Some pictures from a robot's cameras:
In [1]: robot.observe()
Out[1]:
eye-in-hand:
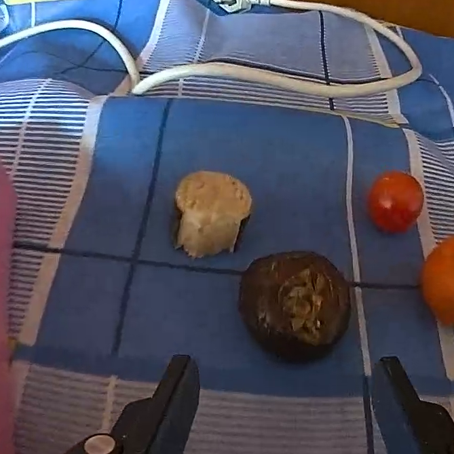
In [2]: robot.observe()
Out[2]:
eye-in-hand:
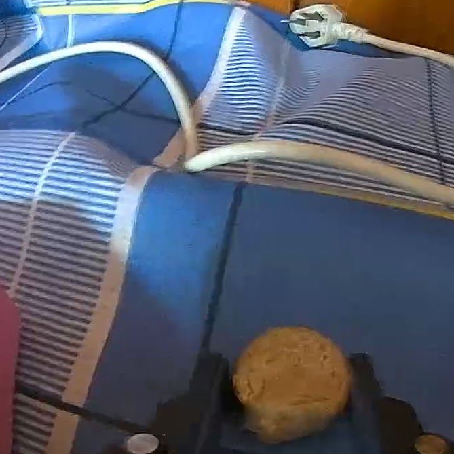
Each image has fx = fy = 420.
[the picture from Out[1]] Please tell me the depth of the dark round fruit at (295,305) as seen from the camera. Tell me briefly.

Close to 5.6 inches.

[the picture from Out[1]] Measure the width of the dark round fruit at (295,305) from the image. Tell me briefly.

Around 1.6 inches across.

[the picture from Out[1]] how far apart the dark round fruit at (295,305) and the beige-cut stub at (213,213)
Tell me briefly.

Just about 1.9 inches.

